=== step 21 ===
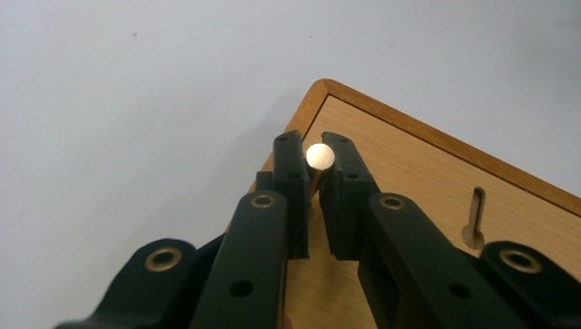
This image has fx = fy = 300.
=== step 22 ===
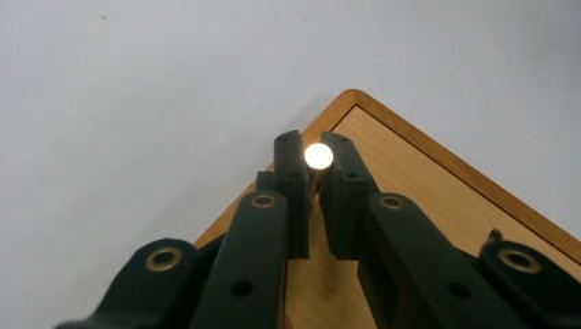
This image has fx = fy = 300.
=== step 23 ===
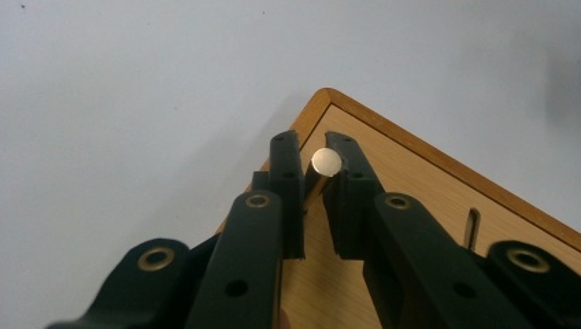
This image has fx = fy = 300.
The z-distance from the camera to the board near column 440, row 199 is 13.6 centimeters.
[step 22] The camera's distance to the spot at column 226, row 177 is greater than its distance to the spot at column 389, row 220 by 7.1 centimeters.
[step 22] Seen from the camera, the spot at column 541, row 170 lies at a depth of 15.9 centimeters.
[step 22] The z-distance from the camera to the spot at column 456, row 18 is 20.8 centimeters.
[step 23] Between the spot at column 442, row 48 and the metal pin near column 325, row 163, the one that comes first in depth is the metal pin near column 325, row 163.
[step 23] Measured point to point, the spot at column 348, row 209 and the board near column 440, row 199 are 7.8 centimeters apart.
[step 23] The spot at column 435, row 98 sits 18.8 centimeters from the camera.
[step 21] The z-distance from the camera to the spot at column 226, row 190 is 15.7 centimeters.
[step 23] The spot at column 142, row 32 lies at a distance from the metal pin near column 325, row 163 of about 13.3 centimeters.
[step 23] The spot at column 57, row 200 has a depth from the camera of 11.0 centimeters.
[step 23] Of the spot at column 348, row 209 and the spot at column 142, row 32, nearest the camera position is the spot at column 348, row 209.
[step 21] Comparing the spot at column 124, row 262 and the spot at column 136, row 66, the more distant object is the spot at column 136, row 66.
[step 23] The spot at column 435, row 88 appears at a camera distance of 19.2 centimeters.
